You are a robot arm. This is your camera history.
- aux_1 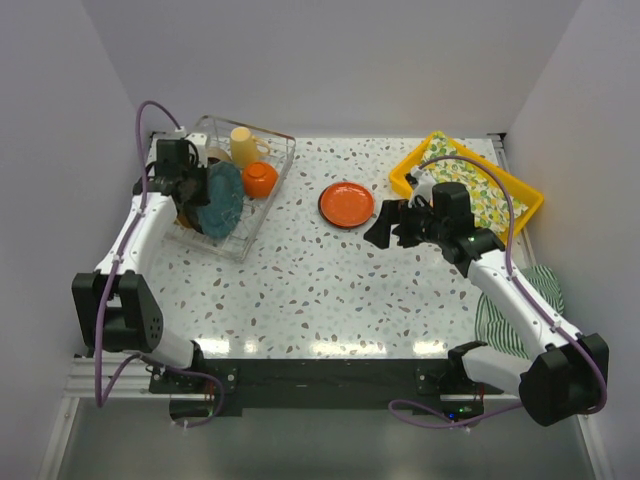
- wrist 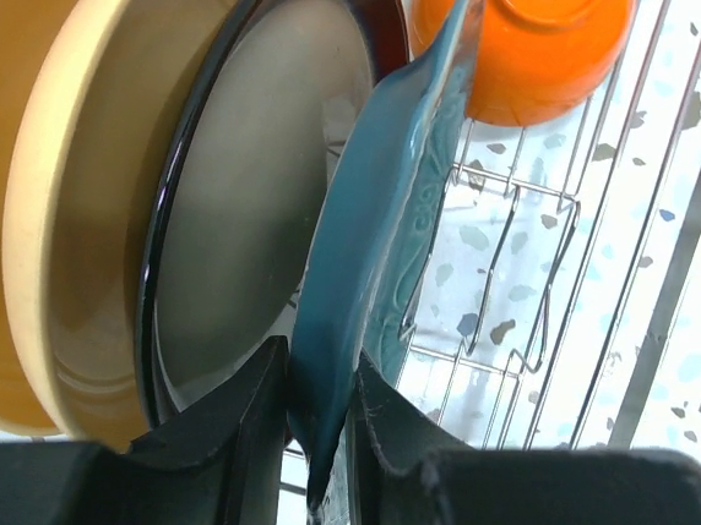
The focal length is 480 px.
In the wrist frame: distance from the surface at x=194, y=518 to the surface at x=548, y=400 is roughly 29.9cm
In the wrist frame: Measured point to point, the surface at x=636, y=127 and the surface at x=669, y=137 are 2.1cm apart.
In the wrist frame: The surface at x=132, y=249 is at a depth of 11.5cm.
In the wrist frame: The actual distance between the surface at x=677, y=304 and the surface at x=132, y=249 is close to 32.1cm.
